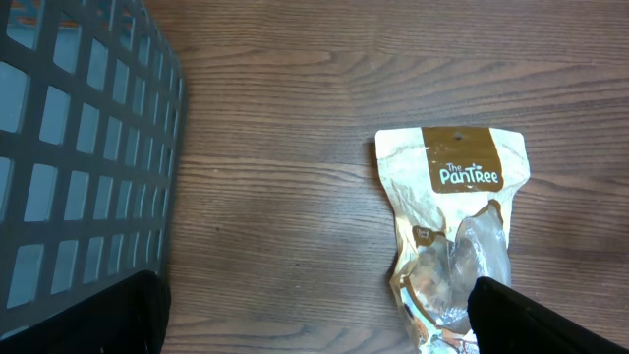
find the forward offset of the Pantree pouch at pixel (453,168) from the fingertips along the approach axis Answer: 187 millimetres.
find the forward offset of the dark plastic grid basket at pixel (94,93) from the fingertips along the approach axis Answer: 107 millimetres.
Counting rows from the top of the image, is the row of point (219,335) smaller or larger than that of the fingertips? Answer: Larger.
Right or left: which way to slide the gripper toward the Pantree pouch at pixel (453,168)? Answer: Right.
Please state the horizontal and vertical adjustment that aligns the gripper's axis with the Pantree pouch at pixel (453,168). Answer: Right 122 millimetres; down 44 millimetres.
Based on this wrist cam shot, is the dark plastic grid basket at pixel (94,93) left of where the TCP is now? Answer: Yes.
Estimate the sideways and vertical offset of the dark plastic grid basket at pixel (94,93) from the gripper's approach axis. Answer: Left 122 millimetres; up 37 millimetres.
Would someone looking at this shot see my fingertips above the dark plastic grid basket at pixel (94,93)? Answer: No.
